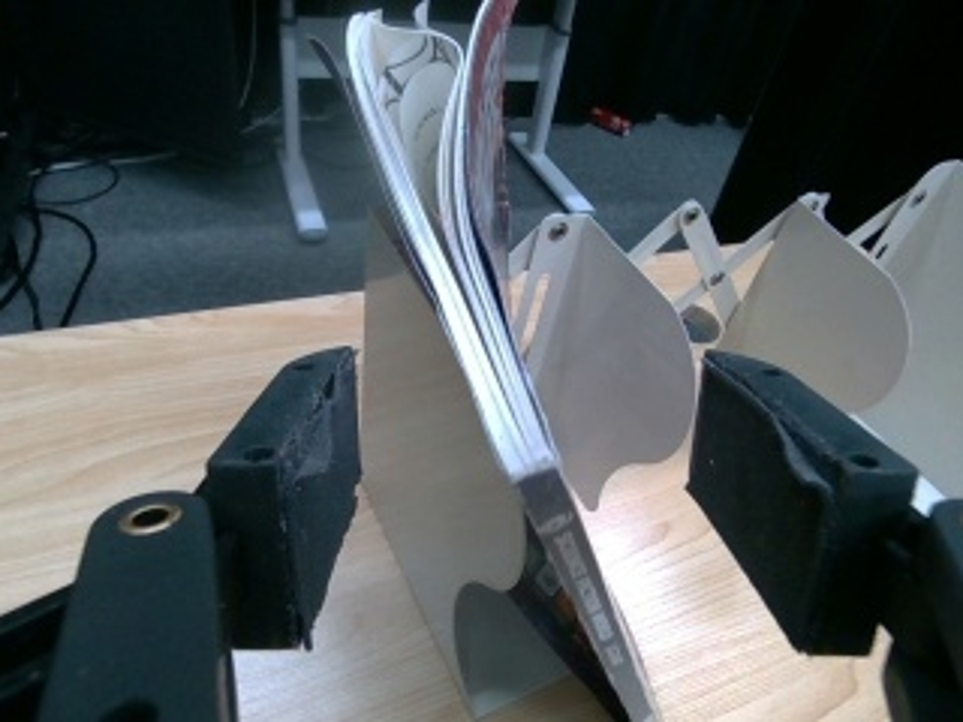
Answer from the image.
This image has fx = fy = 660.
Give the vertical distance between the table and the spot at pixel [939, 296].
0.101 metres

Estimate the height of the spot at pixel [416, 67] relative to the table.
0.232 metres

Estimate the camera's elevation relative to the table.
0.305 metres

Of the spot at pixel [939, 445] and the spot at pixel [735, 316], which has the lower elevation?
the spot at pixel [939, 445]

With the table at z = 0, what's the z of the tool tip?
0.222 metres

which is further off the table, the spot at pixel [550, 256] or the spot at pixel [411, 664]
the spot at pixel [550, 256]

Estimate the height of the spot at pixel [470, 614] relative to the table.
0.000 metres

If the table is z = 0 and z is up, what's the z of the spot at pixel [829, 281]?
0.129 metres

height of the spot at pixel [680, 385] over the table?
0.132 metres

